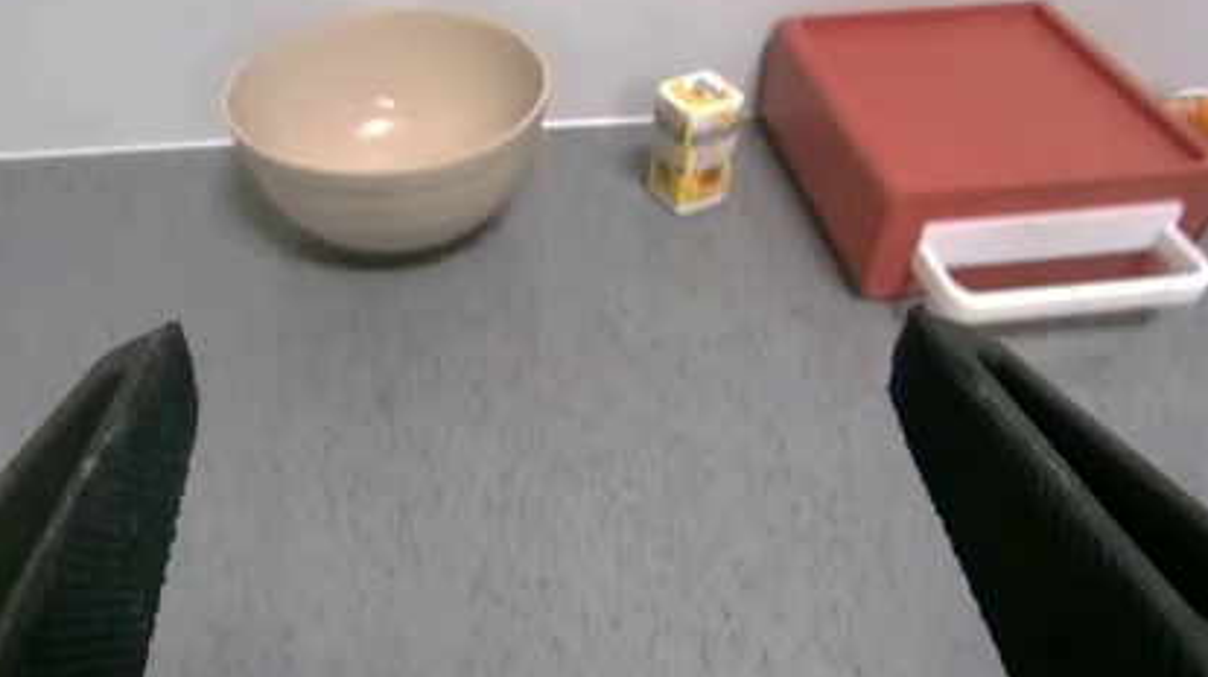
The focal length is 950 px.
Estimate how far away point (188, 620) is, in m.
0.43
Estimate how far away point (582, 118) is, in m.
0.71
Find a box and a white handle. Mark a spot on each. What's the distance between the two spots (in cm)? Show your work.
Box: pixel (949, 115), depth: about 57.1 cm
White handle: pixel (1133, 229), depth: about 52.9 cm
Offset in the image plane: about 11.3 cm
Depth offset = 57.1 - 52.9 = 4.2 cm
Distance = sqrt(offset in the image plane^2 + depth offset^2) = sqrt(11.3^2 + 4.2^2) = 12.1 cm
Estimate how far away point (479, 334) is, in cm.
55.7
